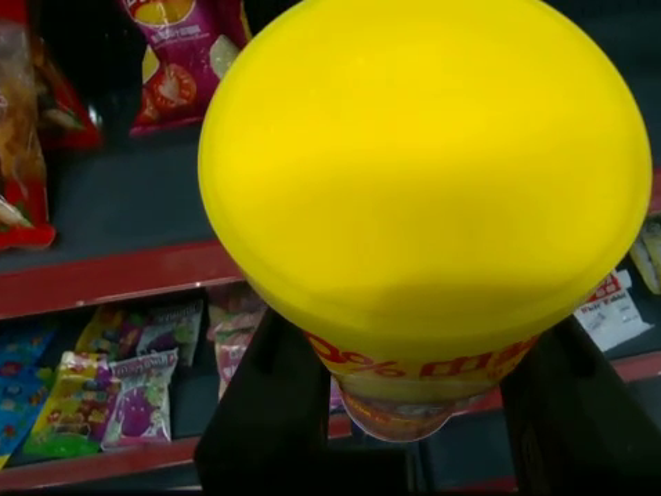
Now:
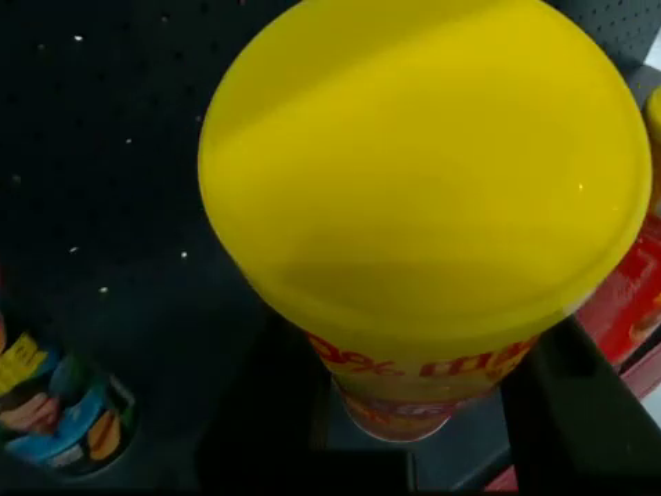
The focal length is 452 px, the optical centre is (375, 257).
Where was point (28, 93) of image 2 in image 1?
out of view
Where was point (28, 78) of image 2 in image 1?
out of view
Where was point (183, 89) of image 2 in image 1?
out of view
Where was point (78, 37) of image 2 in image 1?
out of view
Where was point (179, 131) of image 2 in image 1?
out of view
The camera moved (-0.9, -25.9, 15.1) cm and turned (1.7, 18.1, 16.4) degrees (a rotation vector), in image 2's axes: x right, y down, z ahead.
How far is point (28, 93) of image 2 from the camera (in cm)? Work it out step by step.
In image 1: out of view, so can't triangulate
Estimated depth ≈ 27.5 cm
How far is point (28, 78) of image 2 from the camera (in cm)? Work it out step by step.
In image 1: out of view, so can't triangulate
Estimated depth ≈ 27.1 cm
